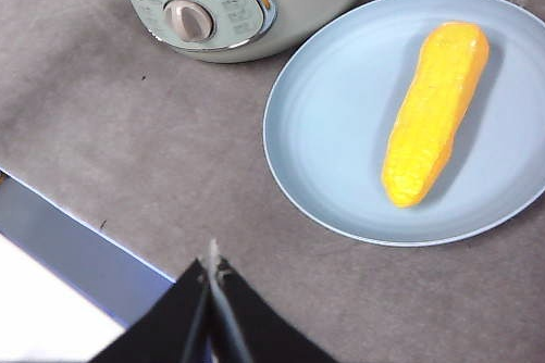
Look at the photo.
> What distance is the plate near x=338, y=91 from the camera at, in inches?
Roughly 15 in
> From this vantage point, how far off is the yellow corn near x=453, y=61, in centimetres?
Roughly 31 cm
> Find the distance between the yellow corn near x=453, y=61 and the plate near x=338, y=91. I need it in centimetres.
Roughly 9 cm
